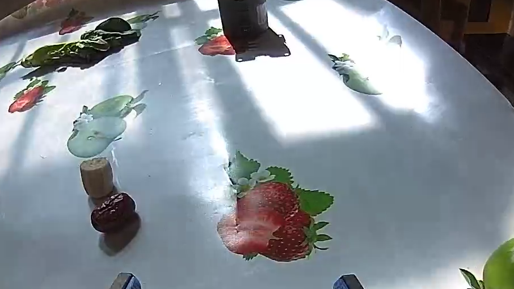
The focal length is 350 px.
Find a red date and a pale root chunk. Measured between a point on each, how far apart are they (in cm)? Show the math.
Red date: pixel (113, 213), depth ~ 21.7 cm
Pale root chunk: pixel (97, 179), depth ~ 23.7 cm
Offset across the image ~ 3.0 cm
Depth offset = 23.7 - 21.7 = 2.0 cm
Distance = sqrt(offset across the image**2 + depth offset**2) = sqrt(3.0**2 + 2.0**2) = 3.6 cm
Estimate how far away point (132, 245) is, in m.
0.216
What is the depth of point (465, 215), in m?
0.184
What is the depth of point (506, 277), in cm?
14.8
